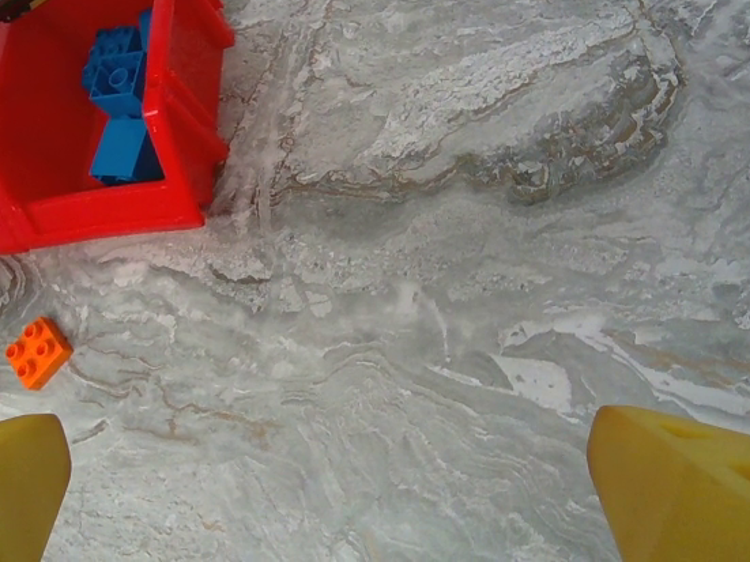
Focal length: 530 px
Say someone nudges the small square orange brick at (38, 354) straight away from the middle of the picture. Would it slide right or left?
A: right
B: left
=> B: left
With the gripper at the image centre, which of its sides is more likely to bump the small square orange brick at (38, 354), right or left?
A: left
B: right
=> A: left
